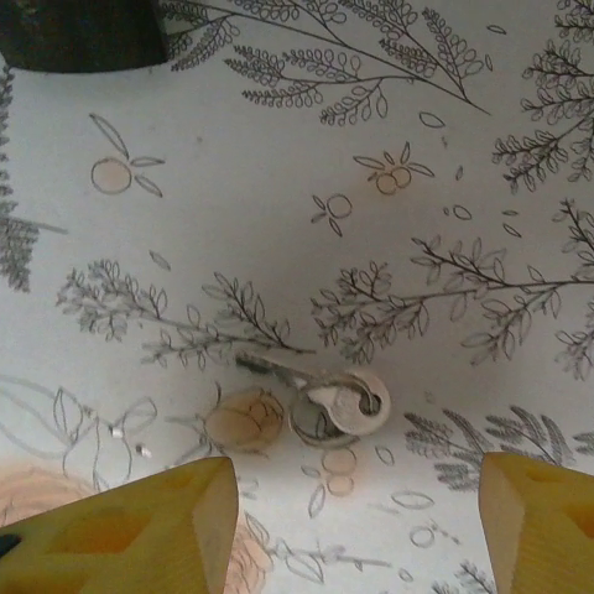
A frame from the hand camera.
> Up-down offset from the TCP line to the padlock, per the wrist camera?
7.9 centimetres up
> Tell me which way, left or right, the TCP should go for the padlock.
left
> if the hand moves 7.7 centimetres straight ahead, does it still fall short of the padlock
no
